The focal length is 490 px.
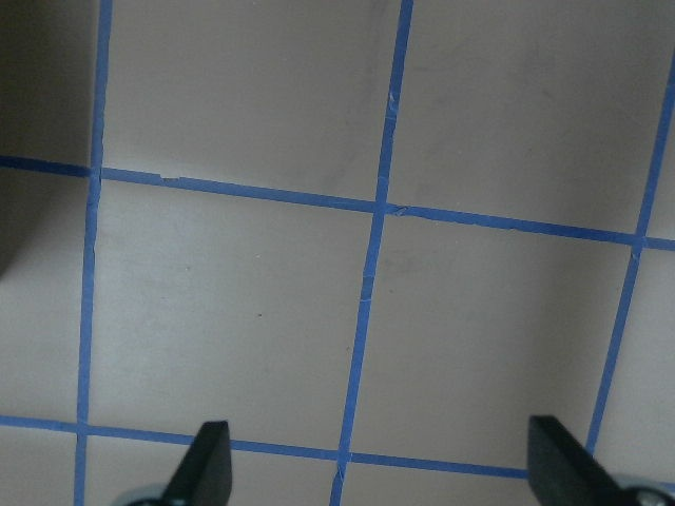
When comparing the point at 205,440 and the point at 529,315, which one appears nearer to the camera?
the point at 205,440

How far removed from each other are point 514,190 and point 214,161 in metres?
0.26

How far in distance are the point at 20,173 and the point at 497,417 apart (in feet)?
1.56

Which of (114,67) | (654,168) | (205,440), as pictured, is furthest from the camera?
(654,168)

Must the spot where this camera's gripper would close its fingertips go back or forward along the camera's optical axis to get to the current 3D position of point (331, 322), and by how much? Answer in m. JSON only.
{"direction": "forward", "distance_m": 0.283}

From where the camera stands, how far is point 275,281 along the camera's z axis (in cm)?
43.7

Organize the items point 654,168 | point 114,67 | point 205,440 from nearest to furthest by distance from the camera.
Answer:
point 205,440 → point 114,67 → point 654,168

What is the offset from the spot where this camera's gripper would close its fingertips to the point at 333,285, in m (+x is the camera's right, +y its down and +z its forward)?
(-0.017, -0.030, 0.279)

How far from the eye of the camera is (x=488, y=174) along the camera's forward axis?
432 millimetres

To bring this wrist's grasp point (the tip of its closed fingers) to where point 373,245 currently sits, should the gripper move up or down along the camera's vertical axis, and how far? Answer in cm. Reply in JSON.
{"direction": "up", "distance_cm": 6.6}

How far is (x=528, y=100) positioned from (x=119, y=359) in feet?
1.40

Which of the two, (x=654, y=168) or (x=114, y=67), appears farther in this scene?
(x=654, y=168)

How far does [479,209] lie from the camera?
43.5 cm

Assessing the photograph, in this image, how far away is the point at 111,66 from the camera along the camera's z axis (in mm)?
409

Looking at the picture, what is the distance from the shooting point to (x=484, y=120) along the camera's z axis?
42.6 cm

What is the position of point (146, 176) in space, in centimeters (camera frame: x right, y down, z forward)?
(-16.6, -6.7, 42.1)

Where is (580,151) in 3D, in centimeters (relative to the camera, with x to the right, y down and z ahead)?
(21.3, -9.1, 43.1)

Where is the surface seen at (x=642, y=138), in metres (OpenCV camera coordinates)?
(0.270, -0.103, 0.432)

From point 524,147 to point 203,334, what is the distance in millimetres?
330

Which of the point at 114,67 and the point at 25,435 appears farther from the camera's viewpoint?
the point at 25,435

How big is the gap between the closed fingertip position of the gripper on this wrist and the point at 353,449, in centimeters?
32.3

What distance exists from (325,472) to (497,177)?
0.31m

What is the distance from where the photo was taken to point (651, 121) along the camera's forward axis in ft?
1.41

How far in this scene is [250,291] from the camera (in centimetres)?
43.7

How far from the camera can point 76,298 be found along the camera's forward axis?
0.43 m

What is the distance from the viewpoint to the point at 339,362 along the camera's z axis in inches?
17.65

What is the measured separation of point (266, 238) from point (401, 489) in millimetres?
270
